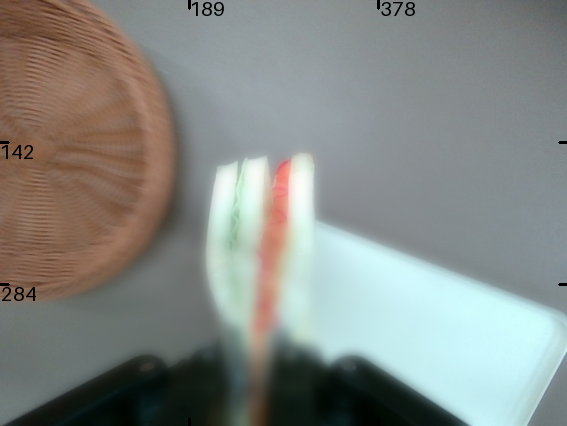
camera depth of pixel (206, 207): 38 cm
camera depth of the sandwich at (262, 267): 15 cm
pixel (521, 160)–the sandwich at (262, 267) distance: 38 cm
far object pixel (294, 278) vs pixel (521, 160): pixel (521, 160)
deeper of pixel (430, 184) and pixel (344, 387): pixel (430, 184)
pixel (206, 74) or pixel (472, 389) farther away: pixel (472, 389)
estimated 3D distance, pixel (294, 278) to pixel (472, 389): 41 cm
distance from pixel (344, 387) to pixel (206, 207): 30 cm
